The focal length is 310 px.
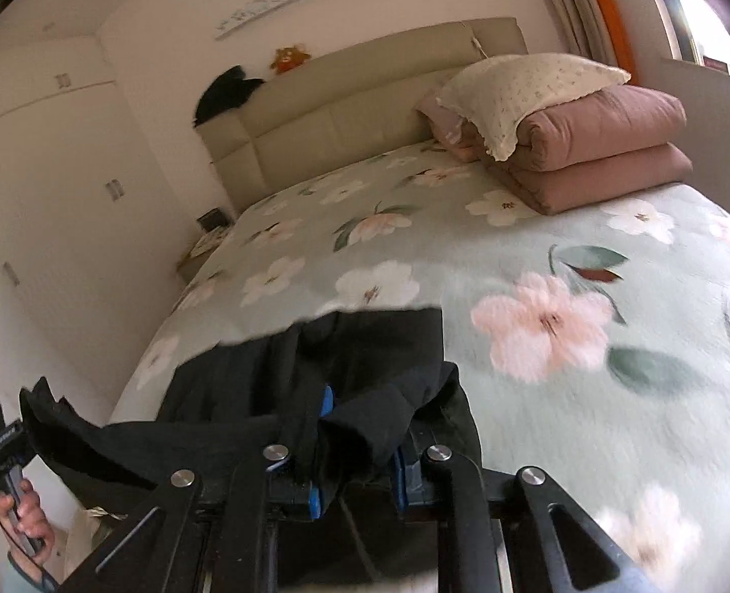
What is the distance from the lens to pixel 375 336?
39.4 centimetres

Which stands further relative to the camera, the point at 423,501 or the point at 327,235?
the point at 327,235

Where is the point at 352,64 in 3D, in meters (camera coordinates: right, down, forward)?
(-0.053, -1.233, 1.331)

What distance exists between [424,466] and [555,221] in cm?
64.6

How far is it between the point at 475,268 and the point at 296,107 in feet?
4.789

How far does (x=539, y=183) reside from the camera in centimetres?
58.9

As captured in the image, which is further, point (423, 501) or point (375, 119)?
point (375, 119)

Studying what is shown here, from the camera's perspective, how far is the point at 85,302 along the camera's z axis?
1.111 metres

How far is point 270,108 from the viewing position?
57.25 inches

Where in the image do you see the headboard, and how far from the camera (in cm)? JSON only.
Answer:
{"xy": [358, 105], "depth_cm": 143.3}

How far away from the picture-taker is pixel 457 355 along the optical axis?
0.391 m

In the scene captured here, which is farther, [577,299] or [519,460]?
[577,299]

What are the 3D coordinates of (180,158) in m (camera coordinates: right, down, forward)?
(-1.266, -0.990, 1.766)

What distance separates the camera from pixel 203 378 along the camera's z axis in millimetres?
384

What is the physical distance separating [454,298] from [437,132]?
117.6cm

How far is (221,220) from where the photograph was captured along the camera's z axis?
2.008 metres

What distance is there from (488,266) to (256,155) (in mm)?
1563

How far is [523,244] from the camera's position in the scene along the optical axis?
53.0 cm
